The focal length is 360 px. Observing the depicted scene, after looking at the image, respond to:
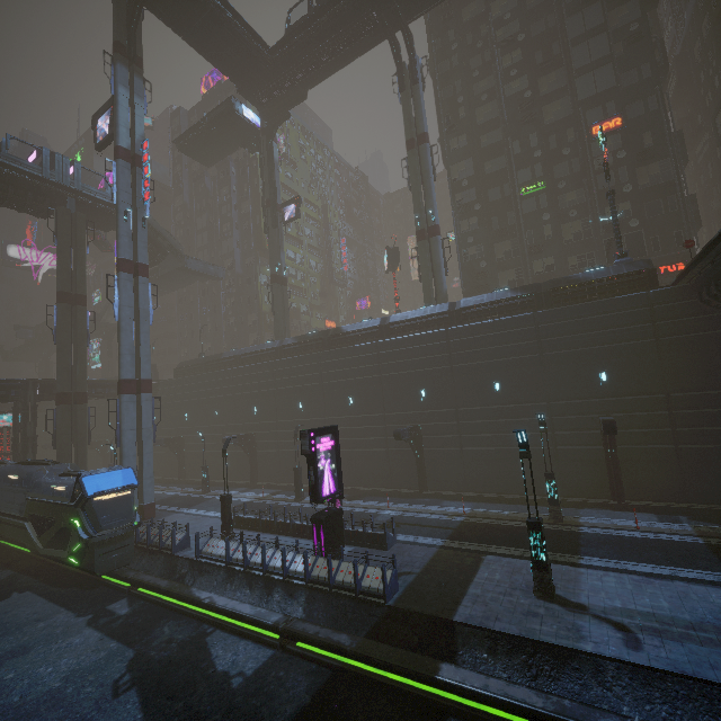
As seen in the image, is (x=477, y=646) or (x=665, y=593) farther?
(x=665, y=593)

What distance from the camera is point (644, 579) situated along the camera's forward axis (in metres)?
12.7

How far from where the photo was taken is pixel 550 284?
24188 mm

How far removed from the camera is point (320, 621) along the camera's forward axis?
43.6 ft

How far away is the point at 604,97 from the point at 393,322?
26.6 meters

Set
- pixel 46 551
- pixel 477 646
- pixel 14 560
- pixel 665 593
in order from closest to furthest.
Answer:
pixel 477 646, pixel 665 593, pixel 46 551, pixel 14 560

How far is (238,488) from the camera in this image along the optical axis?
34094 mm

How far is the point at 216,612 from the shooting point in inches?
572

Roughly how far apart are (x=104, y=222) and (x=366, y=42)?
33.1 m

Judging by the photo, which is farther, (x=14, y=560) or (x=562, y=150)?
(x=562, y=150)

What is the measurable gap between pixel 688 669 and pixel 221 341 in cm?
5842

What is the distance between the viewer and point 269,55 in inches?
1407

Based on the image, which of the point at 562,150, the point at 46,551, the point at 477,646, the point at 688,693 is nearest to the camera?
the point at 688,693

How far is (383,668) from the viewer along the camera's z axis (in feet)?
35.0

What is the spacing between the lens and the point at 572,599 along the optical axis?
11891 mm

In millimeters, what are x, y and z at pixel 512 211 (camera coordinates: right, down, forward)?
(15052, -14829, 35812)

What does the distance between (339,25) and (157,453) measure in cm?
5017

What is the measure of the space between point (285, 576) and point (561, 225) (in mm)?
35764

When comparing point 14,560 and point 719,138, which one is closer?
point 14,560

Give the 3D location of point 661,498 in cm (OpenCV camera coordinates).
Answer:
(1694, 776, 2027)

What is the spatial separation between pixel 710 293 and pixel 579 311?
19.5 feet

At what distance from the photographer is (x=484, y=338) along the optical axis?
1003 inches

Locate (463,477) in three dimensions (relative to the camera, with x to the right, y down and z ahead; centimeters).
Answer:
(743, 840, 2598)
